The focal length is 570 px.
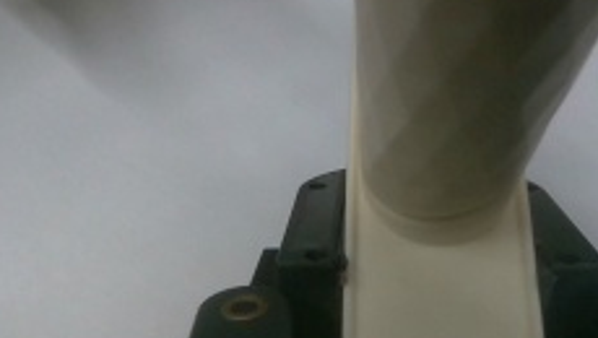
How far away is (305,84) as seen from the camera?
257mm

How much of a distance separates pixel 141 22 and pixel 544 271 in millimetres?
249

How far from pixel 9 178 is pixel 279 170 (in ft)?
0.371

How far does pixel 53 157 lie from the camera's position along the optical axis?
252 mm

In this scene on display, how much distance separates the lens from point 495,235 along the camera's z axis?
8.0 cm

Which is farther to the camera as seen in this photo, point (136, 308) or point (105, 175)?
point (105, 175)

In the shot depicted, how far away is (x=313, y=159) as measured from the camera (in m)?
0.239

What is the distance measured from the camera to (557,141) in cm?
23.1

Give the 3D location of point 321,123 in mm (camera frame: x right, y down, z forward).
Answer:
(10, -20, 247)

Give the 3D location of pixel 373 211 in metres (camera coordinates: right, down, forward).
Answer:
(0.011, 0.007, 0.085)

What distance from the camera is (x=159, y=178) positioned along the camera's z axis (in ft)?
0.794

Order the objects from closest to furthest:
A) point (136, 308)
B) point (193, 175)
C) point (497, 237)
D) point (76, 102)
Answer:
point (497, 237) → point (136, 308) → point (193, 175) → point (76, 102)

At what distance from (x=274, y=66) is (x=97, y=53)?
84mm

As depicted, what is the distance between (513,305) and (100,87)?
233 millimetres

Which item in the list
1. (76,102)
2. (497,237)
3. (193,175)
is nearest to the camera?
(497,237)

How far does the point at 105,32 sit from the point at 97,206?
0.092 m

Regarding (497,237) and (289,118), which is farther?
(289,118)

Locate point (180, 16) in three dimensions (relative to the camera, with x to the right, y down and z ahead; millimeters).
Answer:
(-56, -73, 283)

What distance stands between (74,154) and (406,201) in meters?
0.206

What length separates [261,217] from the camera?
229mm

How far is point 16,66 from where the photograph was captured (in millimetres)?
278

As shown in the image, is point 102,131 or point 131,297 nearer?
point 131,297

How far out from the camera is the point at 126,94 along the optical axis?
0.866ft
